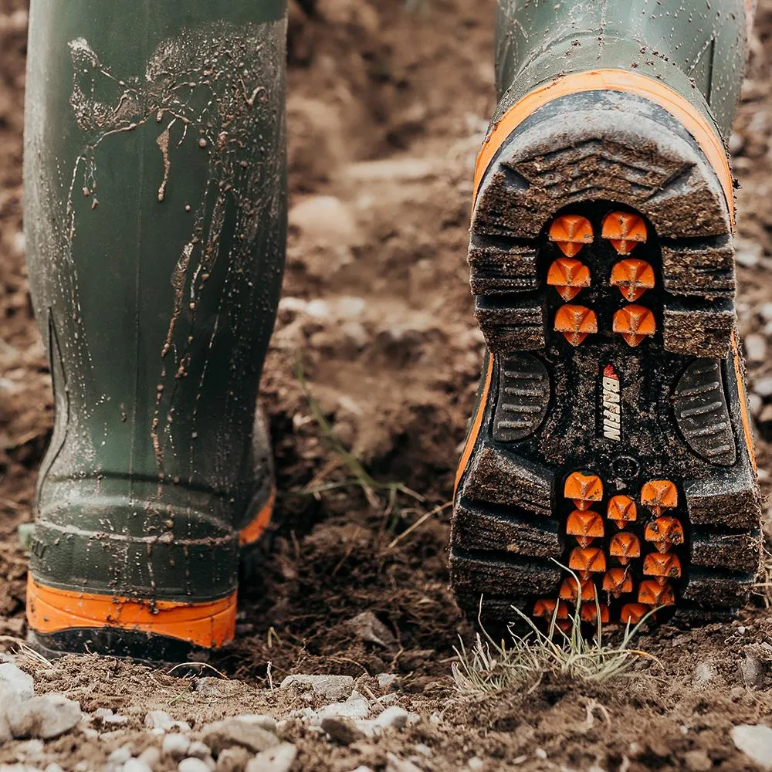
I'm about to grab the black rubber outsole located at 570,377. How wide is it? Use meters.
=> 0.100
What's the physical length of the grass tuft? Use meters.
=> 0.083
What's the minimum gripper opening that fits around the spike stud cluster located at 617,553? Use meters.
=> 0.051
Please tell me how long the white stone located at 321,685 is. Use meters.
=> 0.029
